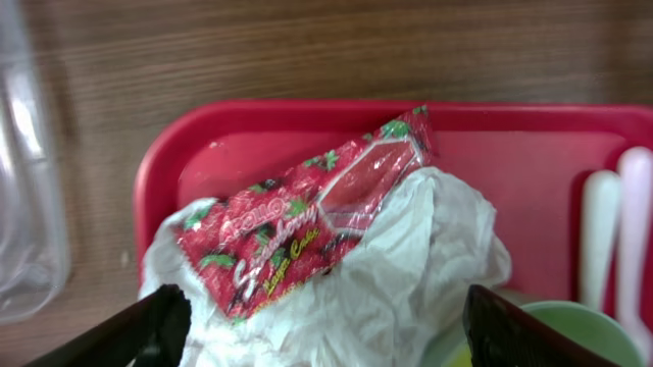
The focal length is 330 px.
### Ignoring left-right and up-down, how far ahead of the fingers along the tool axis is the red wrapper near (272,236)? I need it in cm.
6.2 centimetres

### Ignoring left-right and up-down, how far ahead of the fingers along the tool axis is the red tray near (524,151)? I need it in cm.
10.8 centimetres

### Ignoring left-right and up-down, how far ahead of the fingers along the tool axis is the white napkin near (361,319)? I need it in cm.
4.0 centimetres

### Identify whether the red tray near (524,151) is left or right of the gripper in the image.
right

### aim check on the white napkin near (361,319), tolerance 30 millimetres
nope

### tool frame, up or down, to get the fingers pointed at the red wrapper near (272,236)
down

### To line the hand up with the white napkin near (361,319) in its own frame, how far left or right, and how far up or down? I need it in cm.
right: 1.7 centimetres, then down: 5.3 centimetres

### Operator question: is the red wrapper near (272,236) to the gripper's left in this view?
yep

